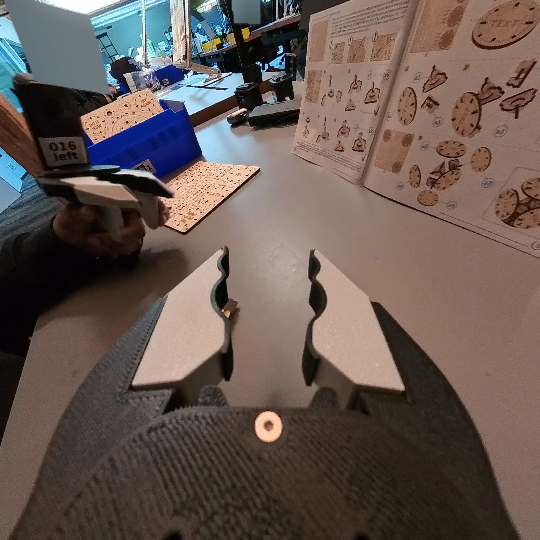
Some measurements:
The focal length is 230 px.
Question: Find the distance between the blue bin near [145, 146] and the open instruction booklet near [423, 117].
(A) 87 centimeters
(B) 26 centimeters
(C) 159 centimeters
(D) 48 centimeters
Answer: D

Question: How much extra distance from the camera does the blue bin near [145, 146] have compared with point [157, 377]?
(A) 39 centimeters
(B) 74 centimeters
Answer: A

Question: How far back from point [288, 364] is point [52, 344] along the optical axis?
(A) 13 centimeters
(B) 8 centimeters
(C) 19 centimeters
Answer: B

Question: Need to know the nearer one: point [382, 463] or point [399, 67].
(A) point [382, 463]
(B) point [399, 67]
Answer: A

